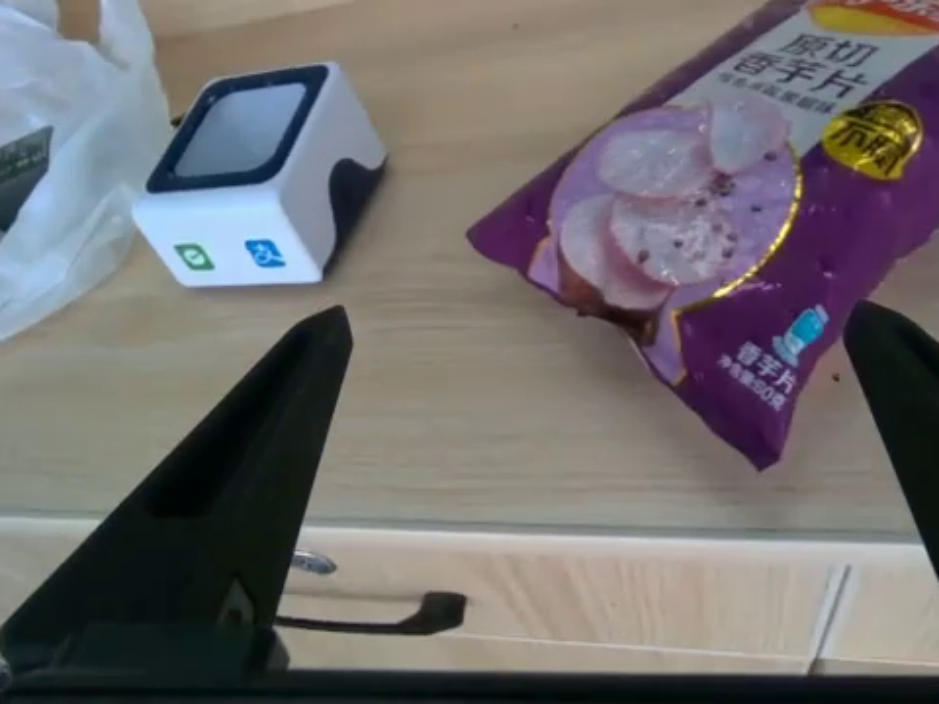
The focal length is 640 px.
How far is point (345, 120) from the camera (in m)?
0.349
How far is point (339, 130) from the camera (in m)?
0.343
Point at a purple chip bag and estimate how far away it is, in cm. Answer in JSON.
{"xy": [728, 216], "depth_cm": 22.1}
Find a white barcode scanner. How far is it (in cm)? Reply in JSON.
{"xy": [265, 178], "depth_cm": 30.3}
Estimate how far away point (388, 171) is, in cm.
38.2
